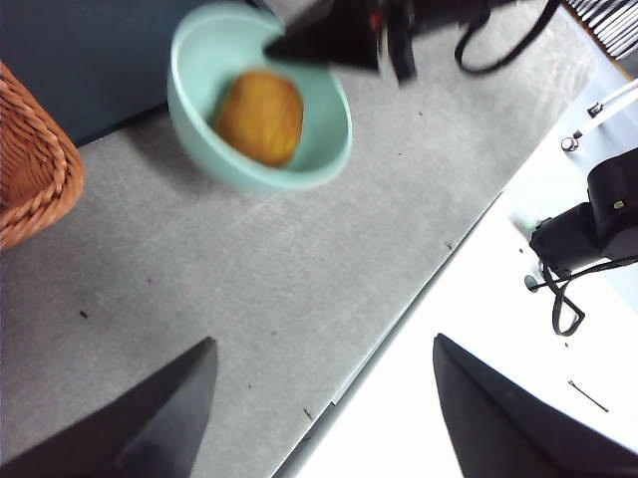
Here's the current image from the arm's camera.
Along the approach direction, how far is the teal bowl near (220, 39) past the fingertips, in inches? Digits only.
9.4
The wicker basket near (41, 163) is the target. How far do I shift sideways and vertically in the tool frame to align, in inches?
6.1 left, 0.9 up
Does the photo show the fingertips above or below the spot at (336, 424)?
above
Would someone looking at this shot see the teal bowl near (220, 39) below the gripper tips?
no
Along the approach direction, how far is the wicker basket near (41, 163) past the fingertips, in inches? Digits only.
5.5
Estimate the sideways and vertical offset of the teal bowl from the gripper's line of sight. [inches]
2.9 left, 3.6 up
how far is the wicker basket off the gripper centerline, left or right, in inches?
6.1 left
